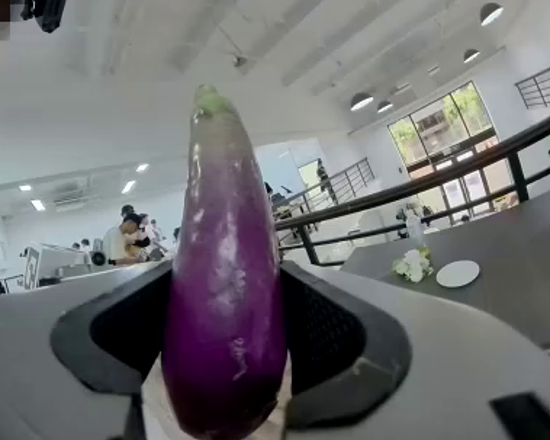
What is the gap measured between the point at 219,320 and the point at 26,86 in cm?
322.4

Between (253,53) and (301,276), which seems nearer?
(301,276)

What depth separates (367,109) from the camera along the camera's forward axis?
6.652 m

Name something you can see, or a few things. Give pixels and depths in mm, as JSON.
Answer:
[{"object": "purple eggplant", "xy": [221, 286], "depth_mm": 82}]

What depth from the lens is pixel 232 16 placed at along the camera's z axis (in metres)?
2.188

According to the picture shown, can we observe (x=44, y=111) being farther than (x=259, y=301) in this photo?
Yes

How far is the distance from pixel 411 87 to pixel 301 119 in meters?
3.807

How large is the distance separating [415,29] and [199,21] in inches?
193.57

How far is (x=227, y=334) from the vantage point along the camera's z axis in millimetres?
79

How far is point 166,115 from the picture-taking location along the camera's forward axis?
2.543 meters

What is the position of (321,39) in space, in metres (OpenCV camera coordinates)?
(1.104, -3.441, 3.466)

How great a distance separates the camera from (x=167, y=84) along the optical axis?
255.4 cm

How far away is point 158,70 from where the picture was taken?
240.0 centimetres

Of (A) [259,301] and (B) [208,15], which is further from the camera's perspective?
(B) [208,15]

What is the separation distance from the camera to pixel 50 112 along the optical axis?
1431mm

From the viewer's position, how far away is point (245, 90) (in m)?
3.781

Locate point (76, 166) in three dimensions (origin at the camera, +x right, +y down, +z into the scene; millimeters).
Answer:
(-2087, -456, 1698)

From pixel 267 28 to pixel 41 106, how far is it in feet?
11.598
